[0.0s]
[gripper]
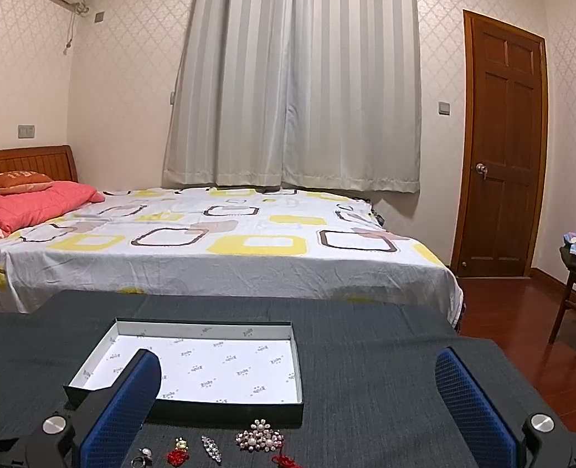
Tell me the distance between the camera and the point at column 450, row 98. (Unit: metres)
2.06 m.
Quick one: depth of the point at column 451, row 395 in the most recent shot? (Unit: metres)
0.09 m.
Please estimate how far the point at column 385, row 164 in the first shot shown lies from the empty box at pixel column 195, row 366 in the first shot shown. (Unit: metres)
1.91 m.
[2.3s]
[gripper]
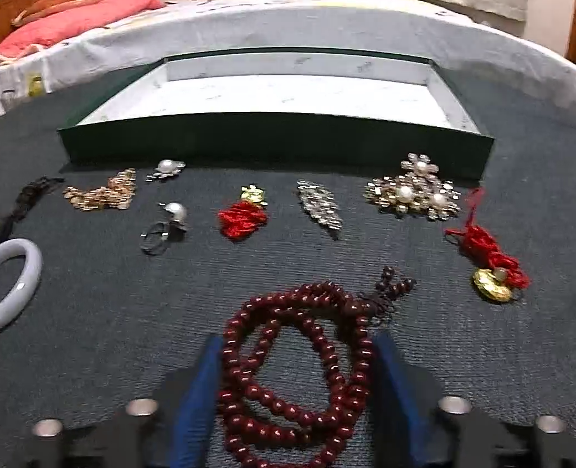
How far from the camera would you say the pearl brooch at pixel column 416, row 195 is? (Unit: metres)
0.18 m.
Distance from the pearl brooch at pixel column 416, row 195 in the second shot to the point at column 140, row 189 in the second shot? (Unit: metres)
0.17 m.
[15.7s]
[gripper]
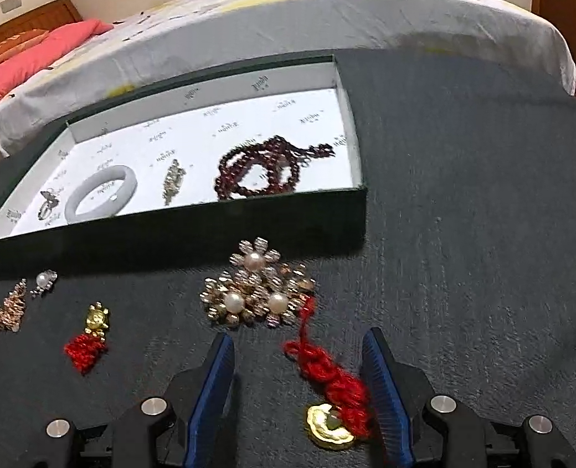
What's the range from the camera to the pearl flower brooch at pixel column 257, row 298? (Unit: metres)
0.15 m.
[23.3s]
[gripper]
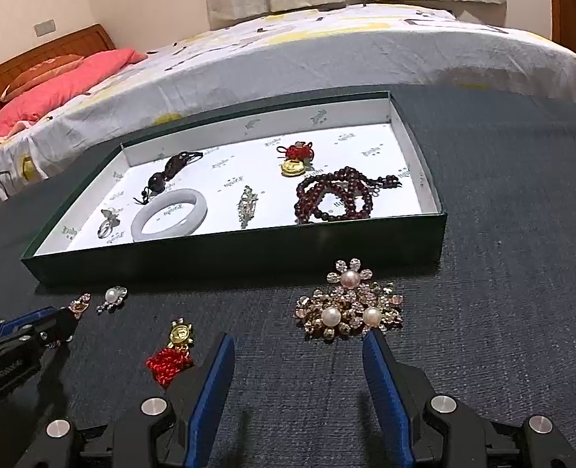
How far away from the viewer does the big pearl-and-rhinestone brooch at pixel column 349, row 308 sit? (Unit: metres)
0.16 m.
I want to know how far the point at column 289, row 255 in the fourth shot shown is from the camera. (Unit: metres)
0.19 m.
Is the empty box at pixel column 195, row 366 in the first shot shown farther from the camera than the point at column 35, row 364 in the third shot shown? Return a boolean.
True
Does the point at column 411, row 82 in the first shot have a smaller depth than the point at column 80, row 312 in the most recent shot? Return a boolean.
False
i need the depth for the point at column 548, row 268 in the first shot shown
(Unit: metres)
2.17 m.
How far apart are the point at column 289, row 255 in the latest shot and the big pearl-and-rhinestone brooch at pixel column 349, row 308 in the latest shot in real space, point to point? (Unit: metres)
0.05 m.
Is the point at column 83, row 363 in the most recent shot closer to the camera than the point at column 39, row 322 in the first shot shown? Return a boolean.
True
